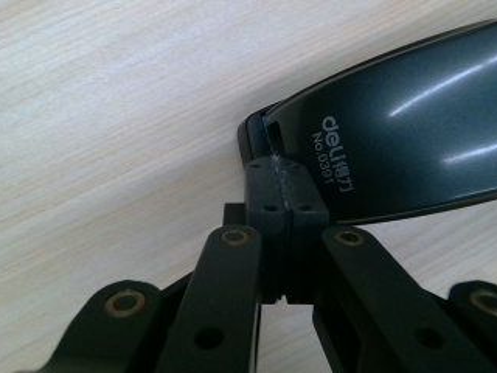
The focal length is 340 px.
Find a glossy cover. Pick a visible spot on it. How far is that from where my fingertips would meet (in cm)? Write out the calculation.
Where the fingertips would meet: at (280, 192), depth ≈ 11.2 cm
Glossy cover: at (435, 129), depth ≈ 8.1 cm
Forward = object depth − fingertip depth = 8.1 − 11.2 = -3.1 cm
Right of the fingertips ≈ 3.5 cm
Down from the fingertips ≈ -1.6 cm
Total distance = √(forward² + right² + down²) = √((-3.1)² + 3.5² + (-1.6)²) = 4.9 cm
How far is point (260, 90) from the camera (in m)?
0.14
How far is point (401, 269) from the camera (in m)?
0.07
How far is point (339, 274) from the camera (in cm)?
6.7
